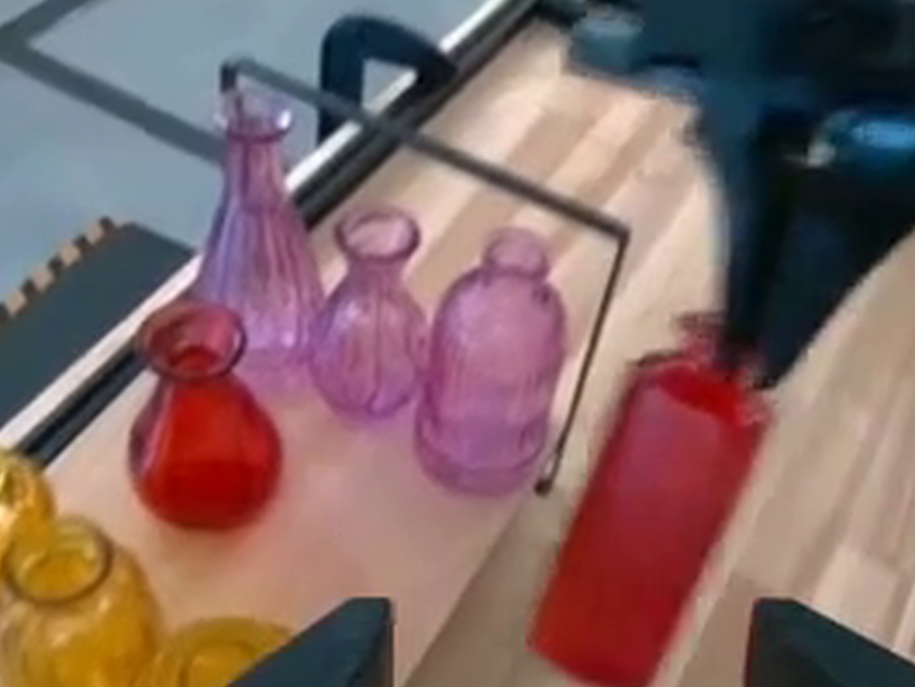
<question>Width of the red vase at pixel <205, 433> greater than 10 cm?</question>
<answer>No.</answer>
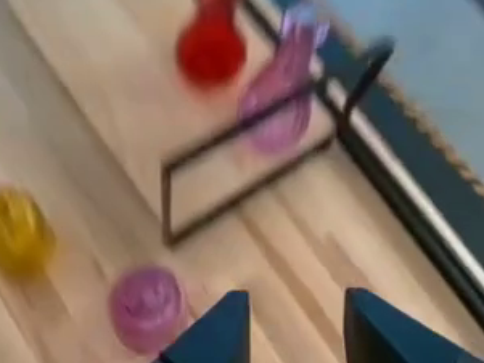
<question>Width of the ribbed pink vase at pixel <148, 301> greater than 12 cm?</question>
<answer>No.</answer>
